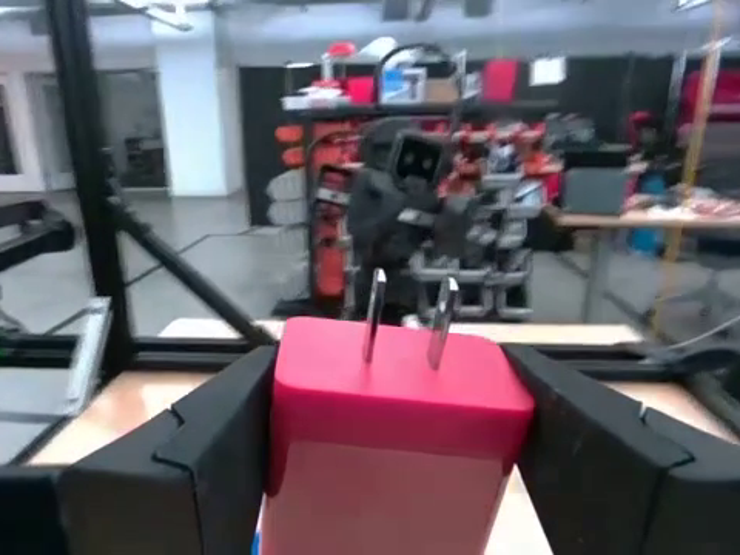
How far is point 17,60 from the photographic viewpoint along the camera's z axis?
4384 millimetres

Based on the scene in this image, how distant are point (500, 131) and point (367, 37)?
295.7 cm

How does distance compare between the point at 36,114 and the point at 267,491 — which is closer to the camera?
the point at 267,491

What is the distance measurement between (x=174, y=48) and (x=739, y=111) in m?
4.762

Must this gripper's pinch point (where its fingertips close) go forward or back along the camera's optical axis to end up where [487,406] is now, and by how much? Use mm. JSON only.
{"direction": "back", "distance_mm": 26}

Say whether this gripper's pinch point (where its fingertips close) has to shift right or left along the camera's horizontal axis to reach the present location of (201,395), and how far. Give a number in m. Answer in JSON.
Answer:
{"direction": "left", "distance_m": 0.030}

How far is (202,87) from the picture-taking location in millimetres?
4772

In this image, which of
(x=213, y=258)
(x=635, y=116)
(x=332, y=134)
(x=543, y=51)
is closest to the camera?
(x=332, y=134)

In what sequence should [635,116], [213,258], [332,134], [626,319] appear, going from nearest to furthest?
[332,134] → [626,319] → [213,258] → [635,116]

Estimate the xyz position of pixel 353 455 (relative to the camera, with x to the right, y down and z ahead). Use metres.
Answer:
(-0.003, 0.031, 0.085)

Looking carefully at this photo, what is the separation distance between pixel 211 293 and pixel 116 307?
12.9cm

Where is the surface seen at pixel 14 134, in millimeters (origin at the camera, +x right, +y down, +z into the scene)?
(-3414, -1372, 4528)

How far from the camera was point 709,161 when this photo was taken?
2.546 metres

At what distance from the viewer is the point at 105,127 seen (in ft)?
1.887

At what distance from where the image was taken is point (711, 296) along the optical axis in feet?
9.842

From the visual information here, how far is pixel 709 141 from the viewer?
266.1 cm

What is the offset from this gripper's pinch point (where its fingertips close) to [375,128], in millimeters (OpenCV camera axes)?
(2, -177, 420)

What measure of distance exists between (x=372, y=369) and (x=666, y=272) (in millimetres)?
3713

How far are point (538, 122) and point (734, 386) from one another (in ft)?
5.622

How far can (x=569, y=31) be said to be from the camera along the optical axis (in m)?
4.384

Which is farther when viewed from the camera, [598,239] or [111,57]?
[111,57]

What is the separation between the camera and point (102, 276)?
0.605 m

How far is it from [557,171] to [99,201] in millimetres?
1991

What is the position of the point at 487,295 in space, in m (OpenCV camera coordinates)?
(0.507, 0.077, 2.186)

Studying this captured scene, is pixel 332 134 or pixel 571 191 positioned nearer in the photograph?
pixel 571 191

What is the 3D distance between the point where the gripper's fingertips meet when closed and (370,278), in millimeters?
494

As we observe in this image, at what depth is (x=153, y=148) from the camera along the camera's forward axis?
16.033 ft
